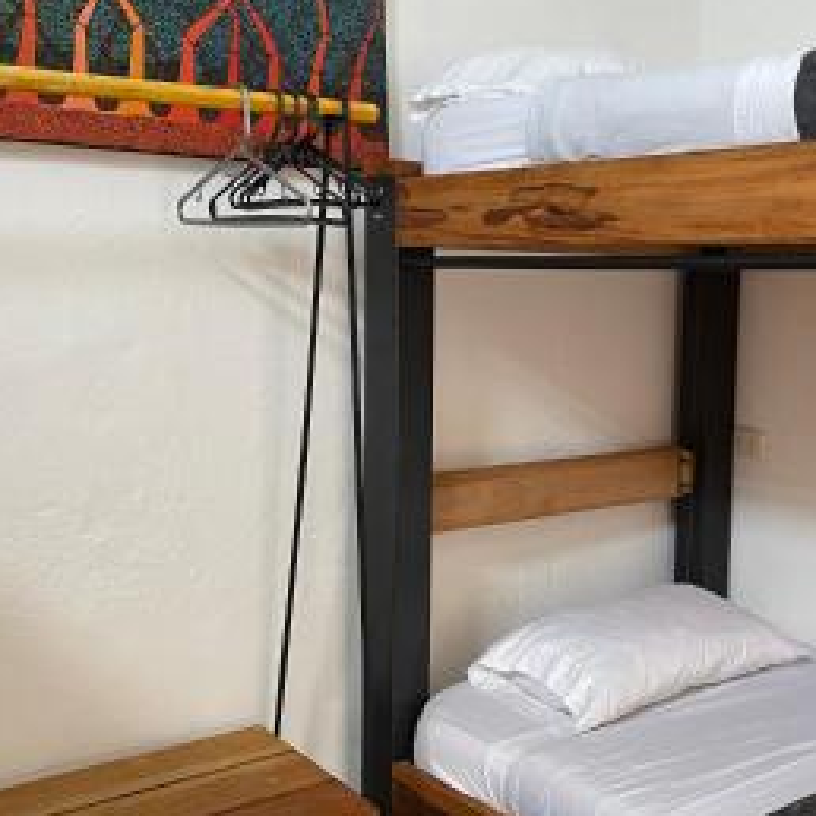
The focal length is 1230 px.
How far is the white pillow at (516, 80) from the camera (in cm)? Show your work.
Opposite edges: (408, 101), (624, 61)
Actual size: about 37.3 cm
Apparent size = sqrt((624 - 408)^2 + (101 - 61)^2) = 220 px
Depth = focal length * actual size / apparent size = 1230 * 37.3 / 220 = 208.5 cm
